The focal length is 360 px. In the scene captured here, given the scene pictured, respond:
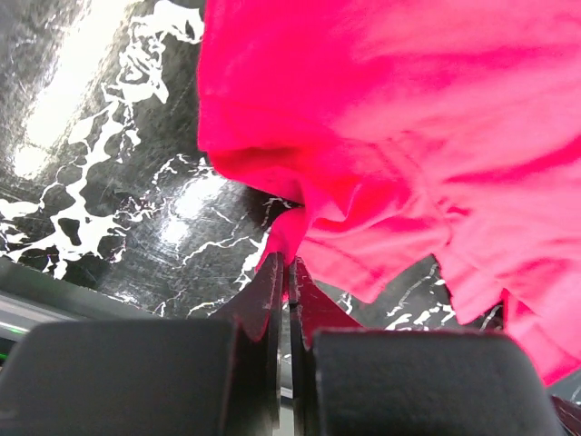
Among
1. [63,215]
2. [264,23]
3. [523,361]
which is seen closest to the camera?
[523,361]

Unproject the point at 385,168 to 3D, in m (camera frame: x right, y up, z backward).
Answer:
(0.053, 0.030, -0.199)

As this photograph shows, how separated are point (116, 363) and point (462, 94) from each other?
20.4 centimetres

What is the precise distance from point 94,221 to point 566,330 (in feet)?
1.257

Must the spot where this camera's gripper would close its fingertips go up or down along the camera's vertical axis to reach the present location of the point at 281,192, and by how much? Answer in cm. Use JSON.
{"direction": "up", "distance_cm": 3.5}

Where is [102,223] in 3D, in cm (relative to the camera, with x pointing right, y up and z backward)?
(-10.2, -0.1, -18.9)

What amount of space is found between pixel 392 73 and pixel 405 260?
0.395ft

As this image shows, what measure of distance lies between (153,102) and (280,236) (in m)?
0.089

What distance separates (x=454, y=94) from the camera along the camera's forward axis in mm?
185

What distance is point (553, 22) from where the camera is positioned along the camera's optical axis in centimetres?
18.9

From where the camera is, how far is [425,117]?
190 mm

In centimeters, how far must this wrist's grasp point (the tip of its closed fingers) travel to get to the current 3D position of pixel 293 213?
4.5

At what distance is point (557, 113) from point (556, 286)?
14.2 cm

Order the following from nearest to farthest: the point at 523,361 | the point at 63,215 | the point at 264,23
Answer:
the point at 523,361 < the point at 264,23 < the point at 63,215

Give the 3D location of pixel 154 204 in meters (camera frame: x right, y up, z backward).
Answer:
(-0.075, 0.009, -0.192)

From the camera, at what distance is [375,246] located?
8.85 inches

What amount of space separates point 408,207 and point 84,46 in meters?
0.186

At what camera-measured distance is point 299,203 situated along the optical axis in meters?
0.197

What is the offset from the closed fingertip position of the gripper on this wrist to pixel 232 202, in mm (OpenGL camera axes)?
(-32, 30, -53)

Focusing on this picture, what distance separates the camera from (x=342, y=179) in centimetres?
19.3

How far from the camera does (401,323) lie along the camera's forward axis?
286mm

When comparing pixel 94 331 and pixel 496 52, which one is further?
pixel 496 52

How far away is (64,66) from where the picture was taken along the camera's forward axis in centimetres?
15.4

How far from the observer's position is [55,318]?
0.213 m

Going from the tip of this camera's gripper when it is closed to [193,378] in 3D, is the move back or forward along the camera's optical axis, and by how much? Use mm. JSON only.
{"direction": "back", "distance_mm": 109}

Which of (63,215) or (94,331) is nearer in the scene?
(94,331)
